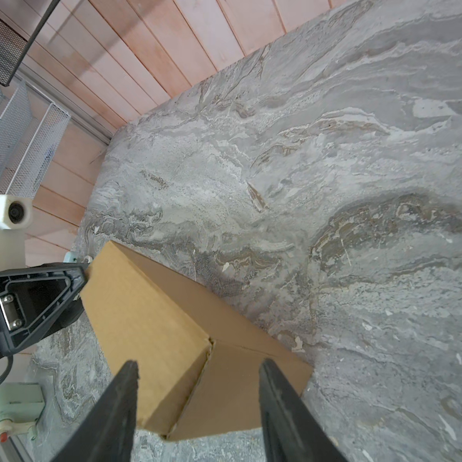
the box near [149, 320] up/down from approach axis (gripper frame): down by 0.03 m
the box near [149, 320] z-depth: 0.16 m
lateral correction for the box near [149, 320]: left
